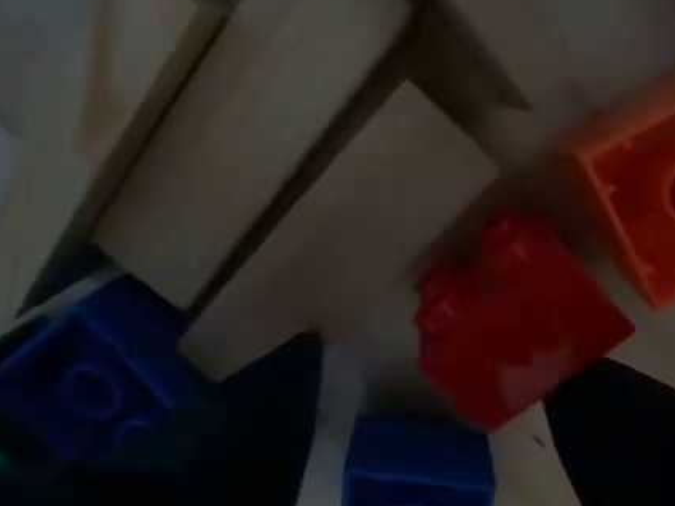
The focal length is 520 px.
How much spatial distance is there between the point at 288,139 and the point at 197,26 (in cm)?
2.4

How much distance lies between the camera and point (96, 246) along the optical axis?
0.379 ft

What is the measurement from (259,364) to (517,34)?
0.067 metres

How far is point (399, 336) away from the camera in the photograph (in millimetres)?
121

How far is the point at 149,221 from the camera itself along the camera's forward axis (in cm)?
10.8

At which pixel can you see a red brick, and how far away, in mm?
[516,324], 85 mm

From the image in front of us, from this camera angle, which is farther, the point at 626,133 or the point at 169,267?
the point at 169,267

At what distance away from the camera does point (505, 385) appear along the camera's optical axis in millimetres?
87

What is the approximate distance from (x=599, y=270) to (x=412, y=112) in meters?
0.054

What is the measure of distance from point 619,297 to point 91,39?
114mm

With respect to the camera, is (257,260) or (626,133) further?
(257,260)

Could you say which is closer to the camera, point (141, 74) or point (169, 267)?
point (141, 74)

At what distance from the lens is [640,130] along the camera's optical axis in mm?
78

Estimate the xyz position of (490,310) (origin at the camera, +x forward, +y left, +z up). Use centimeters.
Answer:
(8.6, -2.6, -1.0)

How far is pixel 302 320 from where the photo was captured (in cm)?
10.8

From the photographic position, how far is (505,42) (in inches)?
3.04

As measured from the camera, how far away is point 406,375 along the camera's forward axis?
0.124 m

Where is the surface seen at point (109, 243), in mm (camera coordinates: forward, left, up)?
(110, 46, 2)

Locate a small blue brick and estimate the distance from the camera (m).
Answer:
(420, 484), 0.105 m
